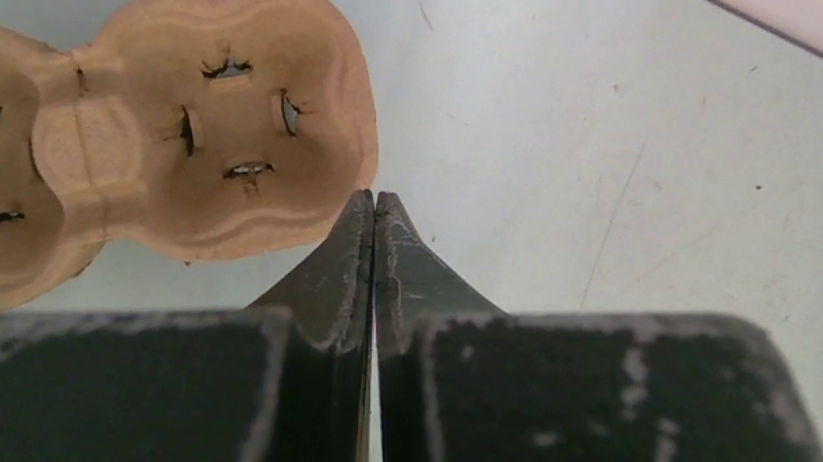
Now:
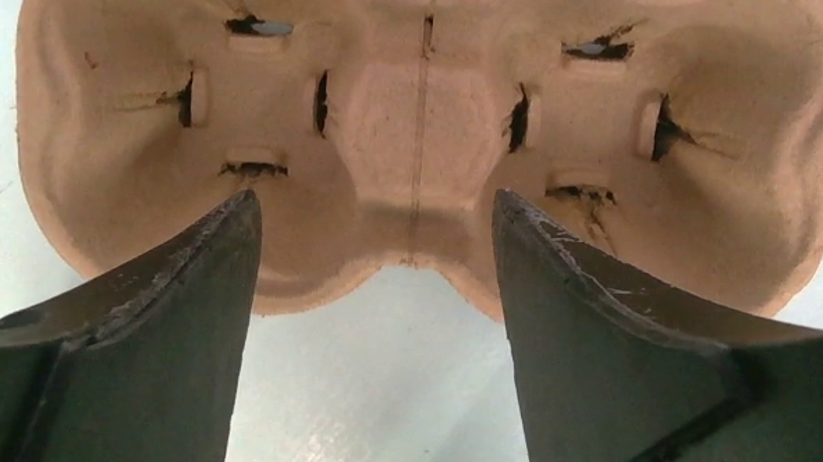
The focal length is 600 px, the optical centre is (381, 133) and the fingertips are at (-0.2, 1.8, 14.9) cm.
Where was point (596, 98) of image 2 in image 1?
[237, 102]
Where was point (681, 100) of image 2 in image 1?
[290, 88]
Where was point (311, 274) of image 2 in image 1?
[36, 267]
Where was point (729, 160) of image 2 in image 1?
[315, 115]
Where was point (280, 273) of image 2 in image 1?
[13, 274]
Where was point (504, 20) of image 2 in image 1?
[135, 61]
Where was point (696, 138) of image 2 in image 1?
[300, 108]
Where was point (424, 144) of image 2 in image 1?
[88, 150]
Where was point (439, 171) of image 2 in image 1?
[104, 165]
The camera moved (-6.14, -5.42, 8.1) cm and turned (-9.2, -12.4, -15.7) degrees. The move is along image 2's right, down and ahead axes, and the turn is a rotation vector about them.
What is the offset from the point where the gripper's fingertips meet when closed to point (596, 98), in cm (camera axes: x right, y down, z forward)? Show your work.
Same point in image 1: (237, 102)
Lens distortion: small
With the camera's turn undone = (237, 102) rotated by (9.2, 12.4, 15.7) degrees = (393, -14)
Disparity in x = 393 - 596 = -203 px
Pixels from centre = 393 - 381 = 12 px
Depth = (focal length · move right - pixels from centre · move ahead) / disparity = (600 · (-6.14) - 12 · 8.1) / (-203) = (-3684 - 97.2) / (-203) = -3781.2 / (-203) = 18.6 cm
Right of the camera = (x - centre x) · depth / focal length = (596 - 381) · 18.6 / 600 = 6.7 cm
Down from the camera = (y - centre y) · depth / focal length = (98 - 133) · 18.6 / 600 = -1.1 cm
From the fingertips = (right, down, depth) - fingertips = (6.7, -1.1, 18.6) - (-0.2, 1.8, 14.9) = (6.9, -2.9, 3.7) cm
Would closing now pinch that exact spot? no
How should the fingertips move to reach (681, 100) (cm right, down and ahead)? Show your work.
Same point in image 1: (290, 88)
Lens distortion: small
With the camera's turn undone = (290, 88) rotated by (9.2, 12.4, 15.7) degrees = (448, -15)
Disparity in x = 448 - 681 = -233 px
Pixels from centre = 448 - 381 = 67 px
Depth = (focal length · move right - pixels from centre · move ahead) / disparity = (600 · (-6.14) - 67 · 8.1) / (-233) = (-3684 - 542.7) / (-233) = -4226.7 / (-233) = 18.1 cm
Right of the camera = (x - centre x) · depth / focal length = (681 - 381) · 18.1 / 600 = 9.1 cm
Down from the camera = (y - centre y) · depth / focal length = (100 - 133) · 18.1 / 600 = -1.0 cm
From the fingertips = (right, down, depth) - fingertips = (9.1, -1.0, 18.1) - (-0.2, 1.8, 14.9) = (9.3, -2.8, 3.2) cm
Would closing now pinch that exact spot? no
